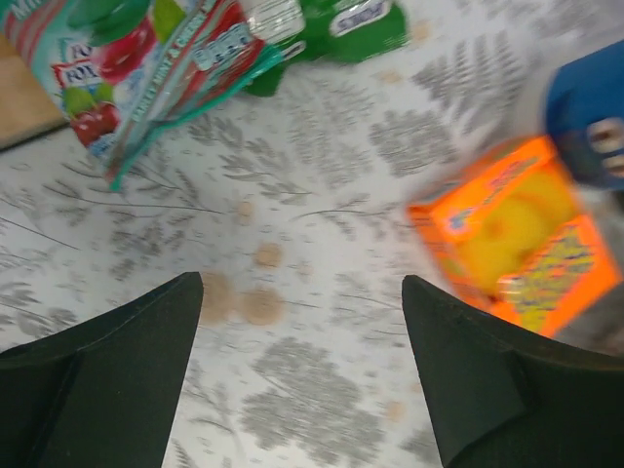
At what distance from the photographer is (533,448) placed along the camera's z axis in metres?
0.07

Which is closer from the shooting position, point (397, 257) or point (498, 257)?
point (498, 257)

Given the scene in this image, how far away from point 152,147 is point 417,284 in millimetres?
212

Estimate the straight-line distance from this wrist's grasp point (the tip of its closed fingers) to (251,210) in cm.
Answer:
14.3

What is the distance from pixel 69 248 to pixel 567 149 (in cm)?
35.4

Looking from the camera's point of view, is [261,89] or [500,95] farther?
[500,95]

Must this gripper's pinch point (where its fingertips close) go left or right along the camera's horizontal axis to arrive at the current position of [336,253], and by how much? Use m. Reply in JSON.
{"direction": "right", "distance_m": 0.026}

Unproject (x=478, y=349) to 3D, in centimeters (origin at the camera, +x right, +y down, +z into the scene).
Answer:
(4.0, 2.6, 8.7)

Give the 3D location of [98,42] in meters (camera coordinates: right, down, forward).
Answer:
(-0.118, -0.112, 0.217)

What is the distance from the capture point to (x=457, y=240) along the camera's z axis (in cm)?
26.8

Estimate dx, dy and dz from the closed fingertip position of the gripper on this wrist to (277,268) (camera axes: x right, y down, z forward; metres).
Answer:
(-0.019, 0.005, 0.139)

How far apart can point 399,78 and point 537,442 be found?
0.918 ft

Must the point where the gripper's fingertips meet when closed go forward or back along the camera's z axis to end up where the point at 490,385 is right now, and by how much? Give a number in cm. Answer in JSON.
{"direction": "back", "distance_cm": 6.9}

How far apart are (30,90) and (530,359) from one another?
294mm

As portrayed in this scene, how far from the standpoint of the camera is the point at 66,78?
22.0 cm

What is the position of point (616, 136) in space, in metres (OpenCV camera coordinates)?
(0.189, -0.061, 0.229)

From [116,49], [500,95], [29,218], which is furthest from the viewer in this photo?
[500,95]

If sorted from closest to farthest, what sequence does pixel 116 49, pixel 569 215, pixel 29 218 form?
pixel 116 49 < pixel 29 218 < pixel 569 215

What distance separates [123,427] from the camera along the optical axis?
0.290 feet

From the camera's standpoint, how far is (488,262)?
0.907 feet

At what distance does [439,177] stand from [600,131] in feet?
0.35

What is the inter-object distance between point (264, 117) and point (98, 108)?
0.11m

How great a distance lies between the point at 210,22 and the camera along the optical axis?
0.706ft

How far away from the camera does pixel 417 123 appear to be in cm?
30.0

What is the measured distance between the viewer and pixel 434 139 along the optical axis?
30.3cm

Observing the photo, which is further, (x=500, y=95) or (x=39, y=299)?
(x=500, y=95)

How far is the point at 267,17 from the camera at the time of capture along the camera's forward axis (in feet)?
0.77
